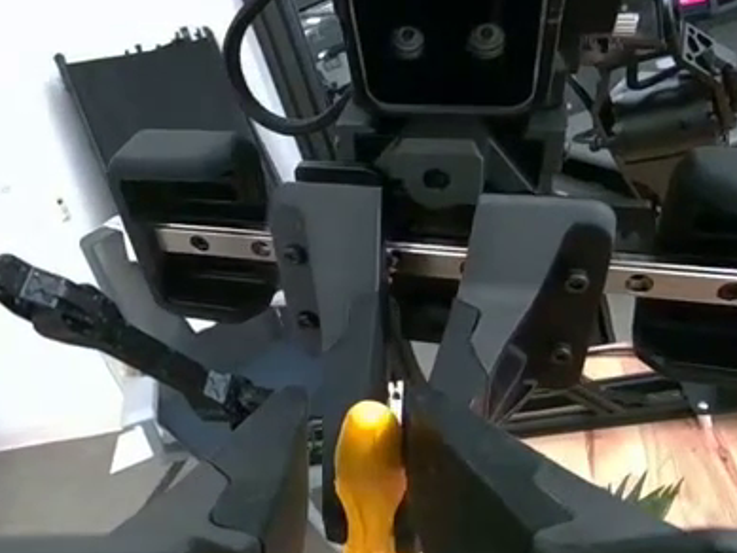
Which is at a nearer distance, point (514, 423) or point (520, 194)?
point (520, 194)

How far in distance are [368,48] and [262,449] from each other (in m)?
0.114

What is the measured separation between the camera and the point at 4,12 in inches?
104.45

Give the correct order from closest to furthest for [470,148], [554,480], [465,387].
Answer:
[554,480] → [465,387] → [470,148]

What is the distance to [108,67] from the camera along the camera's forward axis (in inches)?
117.22

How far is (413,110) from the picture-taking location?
163mm

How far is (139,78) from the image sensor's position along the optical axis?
3049mm

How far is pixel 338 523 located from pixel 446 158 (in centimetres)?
8.7

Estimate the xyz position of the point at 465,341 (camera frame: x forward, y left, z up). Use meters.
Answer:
(0.137, -0.021, -0.014)

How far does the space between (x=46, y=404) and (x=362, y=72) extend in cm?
379.4

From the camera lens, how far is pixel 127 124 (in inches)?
116.17

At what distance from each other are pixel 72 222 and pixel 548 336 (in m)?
3.141

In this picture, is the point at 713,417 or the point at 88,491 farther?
the point at 88,491

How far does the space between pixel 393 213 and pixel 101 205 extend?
10.090ft

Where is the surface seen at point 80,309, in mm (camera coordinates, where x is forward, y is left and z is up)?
(700, 345, -39)

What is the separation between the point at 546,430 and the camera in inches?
29.62

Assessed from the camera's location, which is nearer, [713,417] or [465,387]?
[465,387]

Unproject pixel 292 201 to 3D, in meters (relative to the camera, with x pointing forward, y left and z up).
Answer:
(0.153, 0.019, 0.019)

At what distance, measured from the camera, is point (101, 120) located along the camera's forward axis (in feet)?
9.445

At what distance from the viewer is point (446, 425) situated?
8.5cm

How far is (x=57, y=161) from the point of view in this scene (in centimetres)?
280.2

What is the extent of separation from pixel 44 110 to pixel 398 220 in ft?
10.104

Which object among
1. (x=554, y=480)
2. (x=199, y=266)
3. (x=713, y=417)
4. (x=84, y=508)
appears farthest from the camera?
(x=84, y=508)
